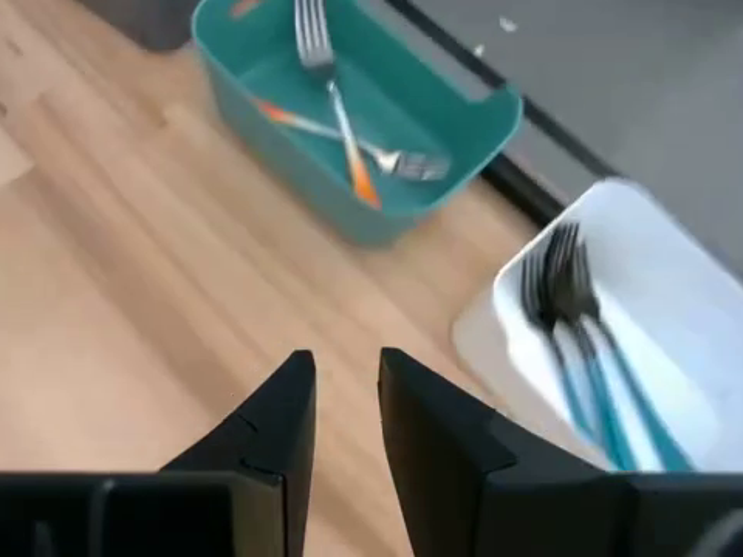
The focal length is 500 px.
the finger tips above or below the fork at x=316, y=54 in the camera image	Below.
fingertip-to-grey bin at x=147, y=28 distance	0.395 m.
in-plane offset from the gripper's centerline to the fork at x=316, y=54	0.002 m to the left; 0.084 m up.
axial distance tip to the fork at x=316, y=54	0.332 m.
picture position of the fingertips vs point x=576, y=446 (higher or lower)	Higher.
